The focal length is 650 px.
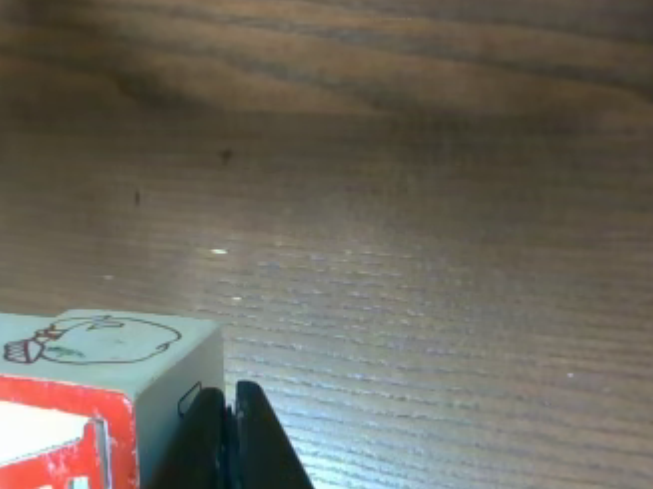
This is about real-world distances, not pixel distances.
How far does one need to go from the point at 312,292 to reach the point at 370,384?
0.04 m

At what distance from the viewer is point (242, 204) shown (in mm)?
229

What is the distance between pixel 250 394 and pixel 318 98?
156mm

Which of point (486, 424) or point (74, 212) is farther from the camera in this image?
point (74, 212)

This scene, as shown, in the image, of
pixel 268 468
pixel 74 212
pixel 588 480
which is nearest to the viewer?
pixel 268 468

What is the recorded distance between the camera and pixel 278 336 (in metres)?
0.22

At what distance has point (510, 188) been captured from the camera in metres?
0.22

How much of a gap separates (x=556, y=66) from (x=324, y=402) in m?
0.13

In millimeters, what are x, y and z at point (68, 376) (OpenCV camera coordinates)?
(-34, 17, 81)

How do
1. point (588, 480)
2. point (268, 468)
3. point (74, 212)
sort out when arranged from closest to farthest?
1. point (268, 468)
2. point (588, 480)
3. point (74, 212)

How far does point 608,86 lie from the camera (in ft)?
0.71

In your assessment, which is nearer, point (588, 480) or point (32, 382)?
point (32, 382)

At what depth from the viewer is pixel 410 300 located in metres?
0.22

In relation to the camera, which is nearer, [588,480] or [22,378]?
[22,378]

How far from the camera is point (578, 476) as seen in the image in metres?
0.21

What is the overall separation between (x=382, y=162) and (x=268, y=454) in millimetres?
161

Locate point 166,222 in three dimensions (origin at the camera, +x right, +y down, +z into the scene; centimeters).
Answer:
(-5.9, -0.8, 23.2)

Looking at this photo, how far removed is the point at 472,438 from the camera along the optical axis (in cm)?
21.5

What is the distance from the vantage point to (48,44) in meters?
0.24

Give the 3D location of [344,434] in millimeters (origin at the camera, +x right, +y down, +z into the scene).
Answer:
(5, 61, 219)

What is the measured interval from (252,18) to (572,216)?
0.13 m

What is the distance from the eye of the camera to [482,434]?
0.21 meters
